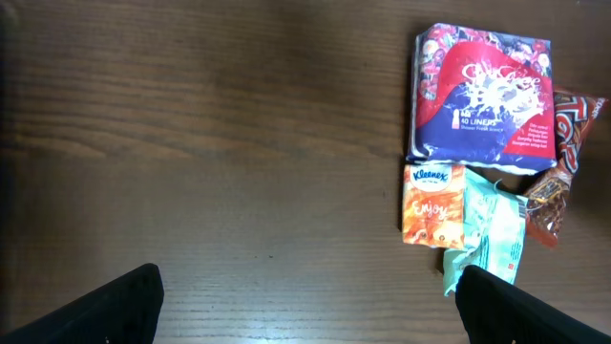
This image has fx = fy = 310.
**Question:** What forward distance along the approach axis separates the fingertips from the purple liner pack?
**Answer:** 19.6 centimeters

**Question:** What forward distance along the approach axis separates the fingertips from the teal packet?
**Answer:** 17.2 centimeters

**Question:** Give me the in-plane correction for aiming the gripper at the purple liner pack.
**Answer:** 15.0 centimeters to the right; 1.4 centimeters up

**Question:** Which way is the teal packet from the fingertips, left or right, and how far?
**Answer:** 17.4 centimeters to the right

